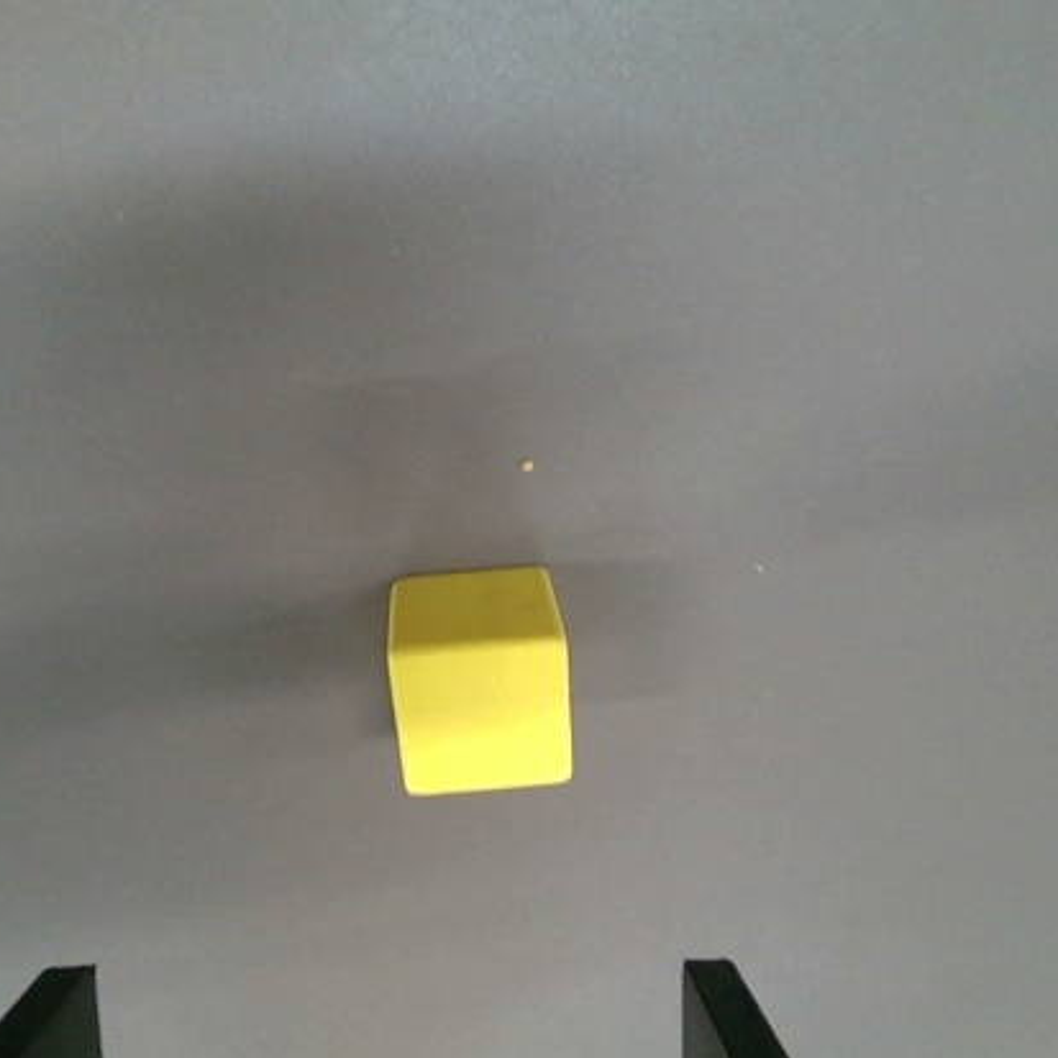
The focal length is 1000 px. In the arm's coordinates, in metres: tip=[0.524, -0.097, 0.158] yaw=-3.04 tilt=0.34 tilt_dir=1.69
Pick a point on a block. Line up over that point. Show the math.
Block: pixel (482, 680)
Where the gripper would land: (408, 623)
Error right in the image ≈ 0.020 m
Error up in the image ≈ -0.012 m
Image right, in the arm's axes = (cos(yaw), sin(yaw)) = (cos(-3.04), sin(-3.04)) = (-0.995, -0.101)
Image up, in the arm's axes = (-sin(yaw), cos(yaw)) = (0.101, -0.995)
Move = error right · image right + error up · image up = 0.020 · (-0.995, -0.101) + (-0.012) · (0.101, -0.995) = (-0.021, 0.010) m
New position = tip + move = (0.524, -0.097) + (-0.021, 0.010) = (0.503, -0.087) m
Length of the move = √((-0.021)² + 0.010²) = 0.023 m
Lined up already (within 0.02 m)? 0.023 ≥ 0.02, so no
